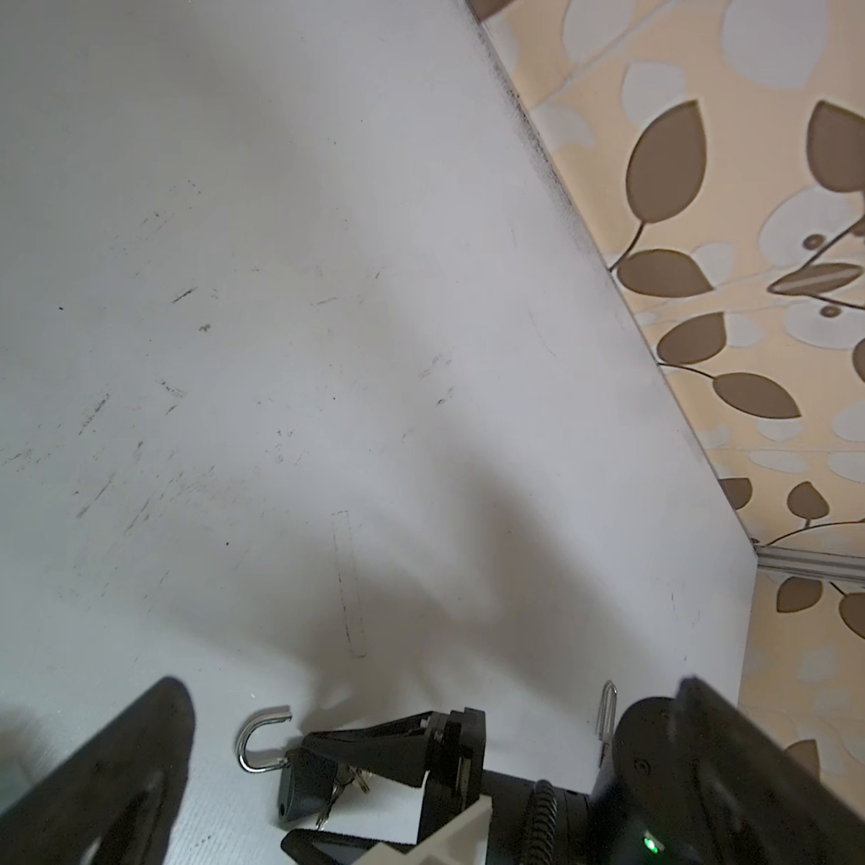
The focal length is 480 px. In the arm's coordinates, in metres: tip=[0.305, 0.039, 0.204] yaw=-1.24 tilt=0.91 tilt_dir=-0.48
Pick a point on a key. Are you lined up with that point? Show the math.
Key: at (342, 783)
Spot straight below the gripper: (153, 580)
Error right in the picture ≈ 0.111 m
Error up in the picture ≈ -0.127 m
Picture right, in the arm's axes = (cos(yaw), sin(yaw)) = (cos(-1.24), sin(-1.24)) = (0.325, -0.946)
Picture up, in the arm's axes = (-sin(yaw), cos(yaw)) = (0.946, 0.325)
Move = error right × picture right + error up × picture up = 0.111 × (0.325, -0.946) + (-0.127) × (0.946, 0.325) = (-0.084, -0.146) m
Target = tip + move = (0.305, 0.039) + (-0.084, -0.146) = (0.221, -0.107) m
Length of the move = √((-0.084)² + (-0.146)²) = 0.168 m
Lined up (within 0.02 m)? 0.168 ≥ 0.02, so no
